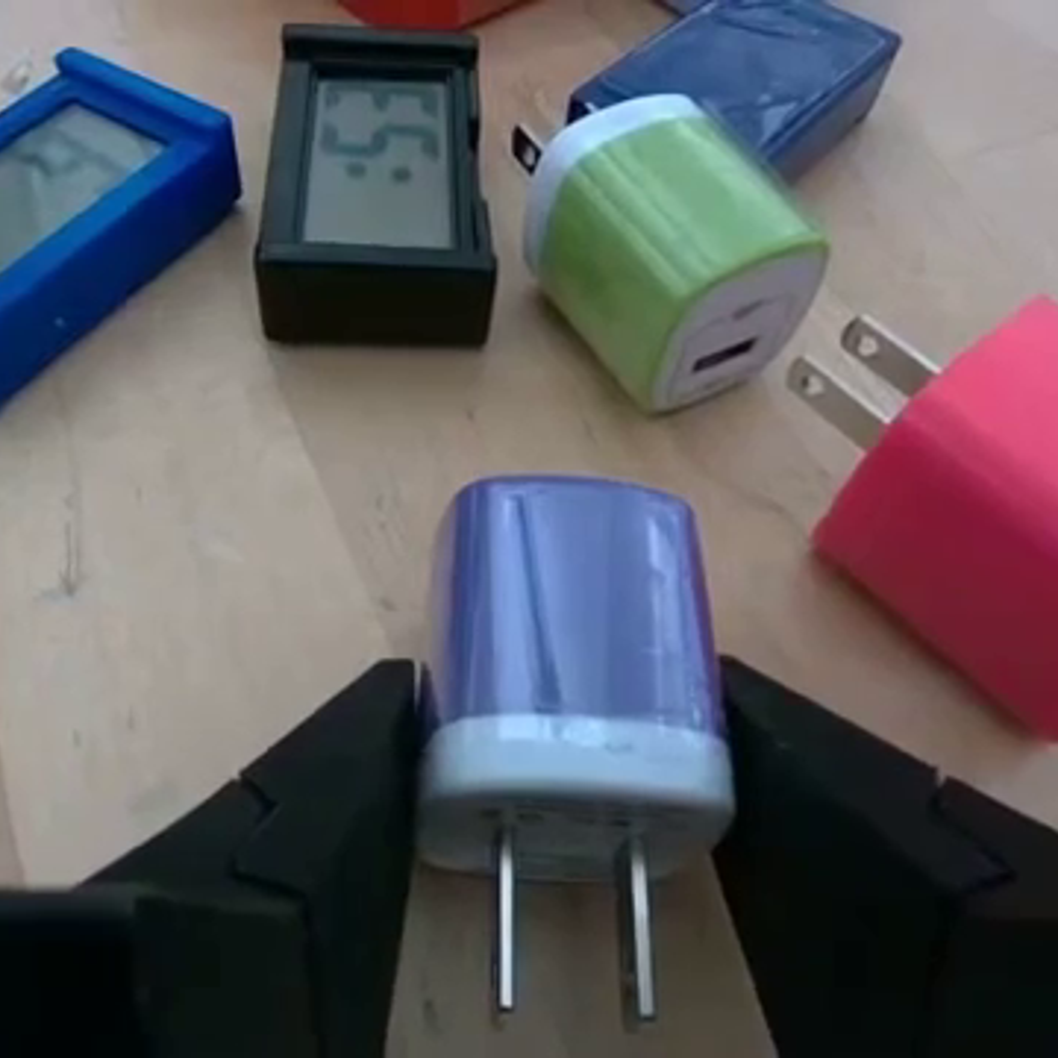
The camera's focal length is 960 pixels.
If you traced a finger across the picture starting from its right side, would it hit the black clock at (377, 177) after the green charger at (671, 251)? yes
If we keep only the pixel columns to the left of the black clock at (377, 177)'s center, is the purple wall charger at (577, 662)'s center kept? no
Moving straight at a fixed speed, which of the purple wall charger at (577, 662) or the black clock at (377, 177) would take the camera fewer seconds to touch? the purple wall charger
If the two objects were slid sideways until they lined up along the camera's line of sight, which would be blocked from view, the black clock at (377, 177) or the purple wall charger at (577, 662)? the black clock
